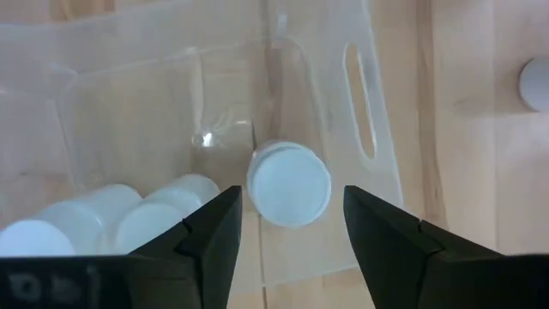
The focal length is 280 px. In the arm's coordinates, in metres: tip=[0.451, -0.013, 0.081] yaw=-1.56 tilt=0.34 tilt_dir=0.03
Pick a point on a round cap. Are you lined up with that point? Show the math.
Round cap: at (288, 180)
Spot straight below the gripper: (296, 195)
Offset right in the picture ≈ -0.003 m
Offset up in the picture ≈ 0.006 m
Picture right, in the arm's axes = (cos(yaw), sin(yaw)) = (cos(-1.56), sin(-1.56)) = (0.011, -1.000)
Picture up, in the arm's axes = (-sin(yaw), cos(yaw)) = (1.000, 0.011)
Move = offset right × picture right + offset up × picture up = -0.003 × (0.011, -1.000) + 0.006 × (1.000, 0.011) = (0.006, 0.003) m
New position = tip + move = (0.451, -0.013) + (0.006, 0.003) = (0.457, -0.010) m
Length of the move = √(0.006² + 0.003²) = 0.007 m
Lined up (within 0.02 m)? 0.007 < 0.02, so yes
